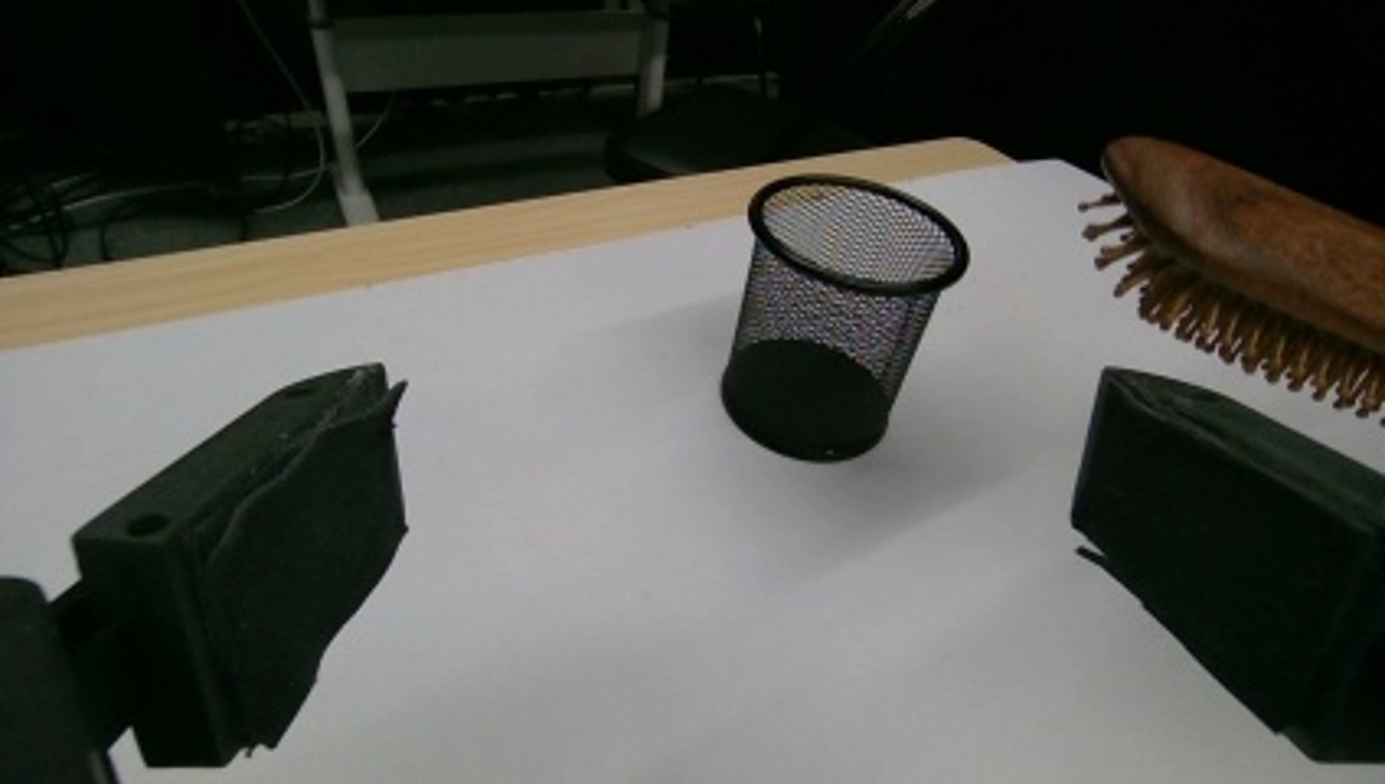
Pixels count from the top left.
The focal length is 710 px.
Let's figure out how wide the cup at (857, 331) is. A rough figure will do. Answer in a sentence. The estimated width of the cup at (857, 331) is 75 millimeters.
Need the cup at (857, 331)'s length. A rough figure will do. Answer in a sentence. Tip to tip, the cup at (857, 331) measures about 126 millimeters.
which is deeper the wooden hairbrush at (1255, 266) or the cup at (857, 331)
Answer in a sentence. Between the wooden hairbrush at (1255, 266) and the cup at (857, 331), the more distant from the lens is the cup.
